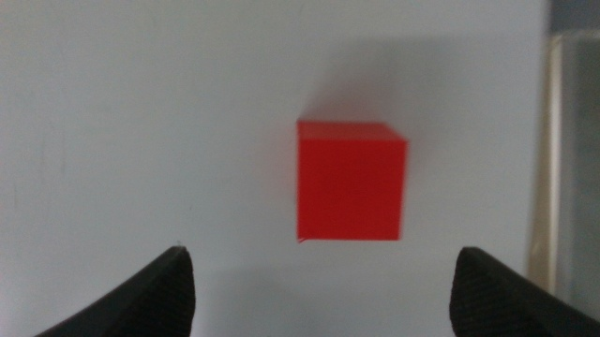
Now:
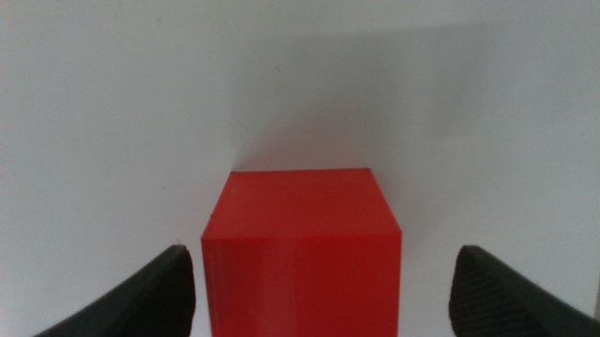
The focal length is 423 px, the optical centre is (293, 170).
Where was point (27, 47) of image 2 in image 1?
[173, 40]
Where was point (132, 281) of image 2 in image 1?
on the gripper
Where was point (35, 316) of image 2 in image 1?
[146, 222]
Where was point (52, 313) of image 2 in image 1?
[159, 219]
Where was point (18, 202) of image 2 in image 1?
[149, 140]
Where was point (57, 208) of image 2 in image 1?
[175, 145]
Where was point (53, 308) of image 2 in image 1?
[161, 216]
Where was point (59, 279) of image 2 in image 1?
[168, 195]
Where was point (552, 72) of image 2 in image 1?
[488, 75]
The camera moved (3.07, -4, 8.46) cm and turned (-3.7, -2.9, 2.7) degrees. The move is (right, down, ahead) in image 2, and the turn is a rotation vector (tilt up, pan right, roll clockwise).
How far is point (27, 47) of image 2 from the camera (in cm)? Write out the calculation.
Same point in image 1: (173, 40)
Lens distortion: small
Corrected for the turn = (173, 40) rotated by (3.7, 2.9, -2.7) degrees = (187, 17)
Disparity in x = 187 - 27 = 160 px
Pixels from centre = 187 - 293 = -106 px
Depth = (focal length × move right - pixels from centre × move ahead) / disparity = (423 × 3.07 - (-106) × 8.46) / 160 = (1298.61 - (-896.76)) / 160 = 2195.37 / 160 = 13.7 cm
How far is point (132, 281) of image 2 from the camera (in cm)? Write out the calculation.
Same point in image 1: it moves with the camera, so can't triangulate
Depth ≈ 9.4 cm
